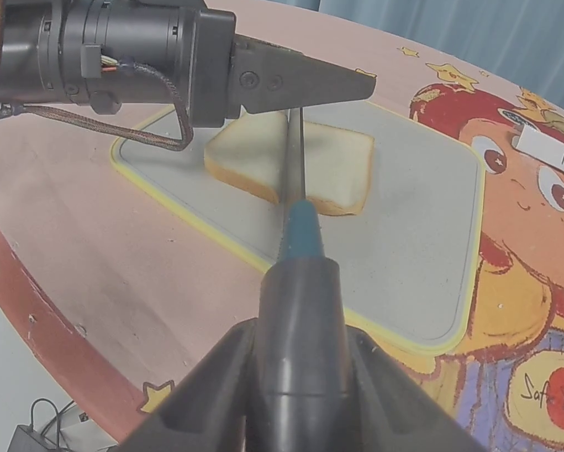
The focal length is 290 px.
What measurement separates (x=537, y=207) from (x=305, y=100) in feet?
0.758

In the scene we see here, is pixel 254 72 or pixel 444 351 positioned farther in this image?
pixel 444 351

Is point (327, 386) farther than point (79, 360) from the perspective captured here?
No

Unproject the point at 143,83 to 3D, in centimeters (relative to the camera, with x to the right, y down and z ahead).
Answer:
(-6.8, -6.6, 11.9)

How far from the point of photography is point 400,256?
0.160 meters

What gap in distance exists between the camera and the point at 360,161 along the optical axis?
188 mm

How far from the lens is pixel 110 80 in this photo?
112mm

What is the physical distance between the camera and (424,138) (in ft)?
0.756

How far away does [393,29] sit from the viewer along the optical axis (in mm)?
774

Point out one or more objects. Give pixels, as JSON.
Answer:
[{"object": "knife", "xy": [295, 167]}]

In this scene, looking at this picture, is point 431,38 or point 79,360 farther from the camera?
point 431,38

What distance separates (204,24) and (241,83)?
0.028 meters

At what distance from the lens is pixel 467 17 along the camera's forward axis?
62.7 centimetres

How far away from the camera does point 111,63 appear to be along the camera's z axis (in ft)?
0.337

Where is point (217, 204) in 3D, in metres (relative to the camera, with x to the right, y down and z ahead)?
(-0.039, -0.012, 0.171)

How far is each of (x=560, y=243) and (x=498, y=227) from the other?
0.069 metres

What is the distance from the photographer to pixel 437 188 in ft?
0.636

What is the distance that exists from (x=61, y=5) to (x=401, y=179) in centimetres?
22.6
